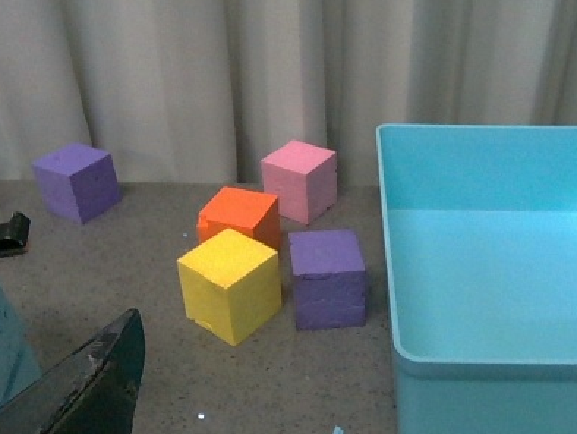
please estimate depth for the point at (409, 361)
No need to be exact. That's 33 cm.
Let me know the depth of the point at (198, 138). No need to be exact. Estimated at 69 cm.
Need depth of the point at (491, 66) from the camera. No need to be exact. 65 cm or so.
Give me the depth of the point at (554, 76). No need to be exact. Roughly 64 cm from the viewpoint.
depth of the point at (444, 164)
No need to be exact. Somewhere near 62 cm.
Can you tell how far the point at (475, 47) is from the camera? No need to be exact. Roughly 65 cm.
